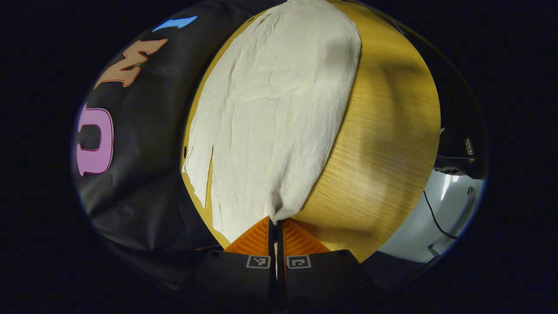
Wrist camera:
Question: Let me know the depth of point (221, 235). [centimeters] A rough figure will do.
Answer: 26 centimeters.

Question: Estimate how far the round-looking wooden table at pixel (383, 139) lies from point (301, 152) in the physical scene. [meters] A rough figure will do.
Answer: 0.07 meters.

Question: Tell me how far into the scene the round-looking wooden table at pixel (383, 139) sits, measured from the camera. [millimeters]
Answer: 76 millimeters.

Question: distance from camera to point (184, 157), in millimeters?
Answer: 527 millimeters.

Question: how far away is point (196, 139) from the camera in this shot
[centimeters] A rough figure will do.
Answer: 36 centimeters.

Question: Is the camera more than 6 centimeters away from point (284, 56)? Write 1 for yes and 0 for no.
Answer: 1

